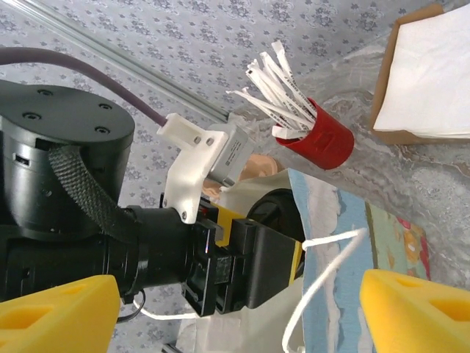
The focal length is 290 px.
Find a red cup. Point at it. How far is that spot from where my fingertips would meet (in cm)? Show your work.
Where the fingertips would meet: pixel (239, 285), depth ≈ 9.3 cm
Red cup: pixel (327, 146), depth ≈ 49.4 cm
Forward = object depth − fingertip depth = 49.4 − 9.3 = 40.1 cm
Right of the fingertips ≈ 15.6 cm
Down from the fingertips ≈ -8.7 cm
Distance = √(forward² + right² + down²) = √(40.1² + 15.6² + (-8.7)²) = 43.9 cm
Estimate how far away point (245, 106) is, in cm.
89.0
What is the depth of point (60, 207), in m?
0.130
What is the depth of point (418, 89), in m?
0.425
